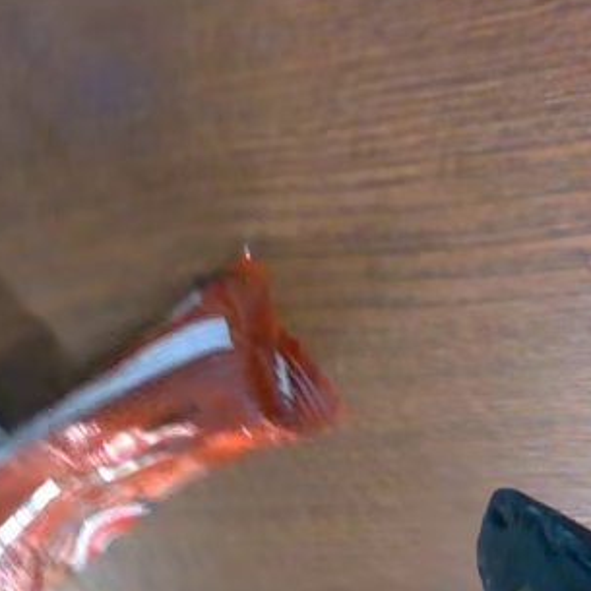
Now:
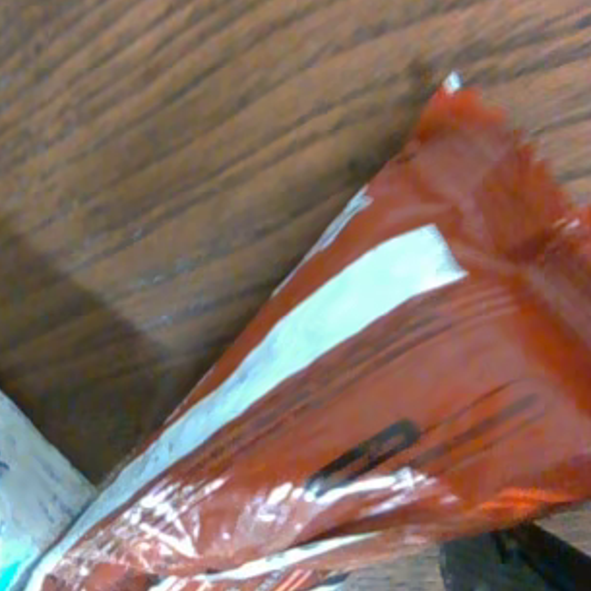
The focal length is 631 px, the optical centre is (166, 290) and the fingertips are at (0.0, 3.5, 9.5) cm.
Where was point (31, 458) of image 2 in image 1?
out of view
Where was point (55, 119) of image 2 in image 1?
[36, 208]
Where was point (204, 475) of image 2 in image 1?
[93, 420]
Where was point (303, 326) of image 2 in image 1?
[157, 355]
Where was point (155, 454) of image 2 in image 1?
[62, 408]
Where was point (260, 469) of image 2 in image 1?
[124, 419]
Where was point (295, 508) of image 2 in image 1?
[136, 440]
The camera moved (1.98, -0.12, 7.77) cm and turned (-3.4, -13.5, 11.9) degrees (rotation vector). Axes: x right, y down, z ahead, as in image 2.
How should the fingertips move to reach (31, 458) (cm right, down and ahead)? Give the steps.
Match in image 1: out of view, so can't triangulate
Depth ≈ 11.9 cm
Right of the camera = (x - centre x) × depth / focal length = (31 - 166) × 11.9 / 631 = -2.5 cm
Down from the camera = (y - centre y) × depth / focal length = (458 - 290) × 11.9 / 631 = 3.2 cm
Offset = (right, down, depth) - fingertips = (-2.5, 3.2, 11.9) - (0.0, 3.5, 9.5) = (-2.5, -0.3, 2.4) cm
Would closing now pinch that exact spot? no
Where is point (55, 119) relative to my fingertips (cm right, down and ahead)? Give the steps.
Match in image 1: (36, 208)
Lens distortion: small
Corrected for the turn = (36, 208) rotated by (3.4, 13.5, -11.9) degrees = (167, 185)
Parallax in x = 167 - 55 = 112 px
Pixels from centre = 167 - 166 = 1 px
Depth = (focal length × move right - pixels from centre × move ahead) / parallax = (631 × 1.98 - 1 × 7.77) / 112 = (1249.38 - 7.77) / 112 = 1241.61 / 112 = 11.1 cm
Right of the camera = (x - centre x) × depth / focal length = (55 - 166) × 11.1 / 631 = -2.0 cm
Down from the camera = (y - centre y) × depth / focal length = (119 - 290) × 11.1 / 631 = -3.0 cm
Offset = (right, down, depth) - fingertips = (-2.0, -3.0, 11.1) - (0.0, 3.5, 9.5) = (-2.0, -6.5, 1.6) cm
Would closing now pinch that exact spot? no
